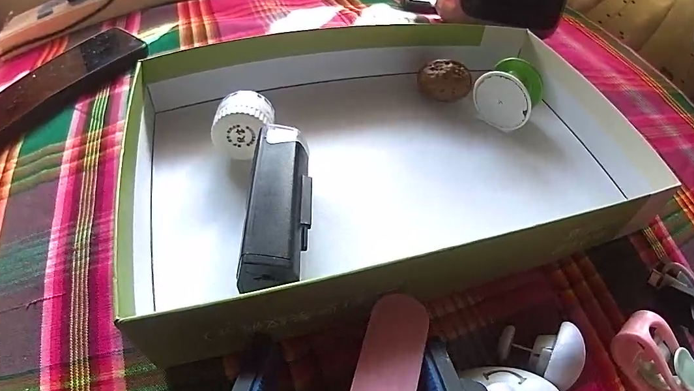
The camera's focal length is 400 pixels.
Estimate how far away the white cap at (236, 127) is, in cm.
17.4
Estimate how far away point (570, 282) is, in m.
0.152
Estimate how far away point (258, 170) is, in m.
0.136
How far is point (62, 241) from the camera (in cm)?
14.7
